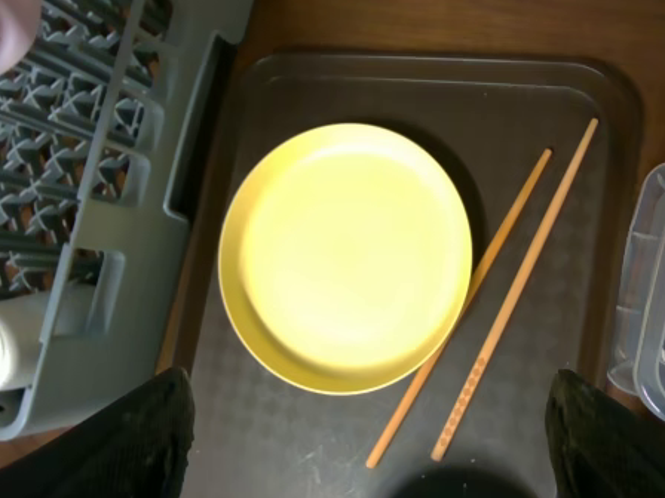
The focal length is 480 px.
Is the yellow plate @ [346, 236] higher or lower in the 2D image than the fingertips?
In the 2D image, the yellow plate @ [346, 236] appears higher than the fingertips.
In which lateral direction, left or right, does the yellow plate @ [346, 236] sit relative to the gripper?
Left.
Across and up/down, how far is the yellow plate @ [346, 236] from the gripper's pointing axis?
The gripper should go 1.4 centimetres left and 7.4 centimetres down.
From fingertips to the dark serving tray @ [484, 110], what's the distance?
Something like 27.6 centimetres.
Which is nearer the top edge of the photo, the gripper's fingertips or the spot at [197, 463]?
The gripper's fingertips are closer to the top edge than the spot at [197, 463].
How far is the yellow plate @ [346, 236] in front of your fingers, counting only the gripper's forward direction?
The yellow plate @ [346, 236]: 24.3 centimetres.
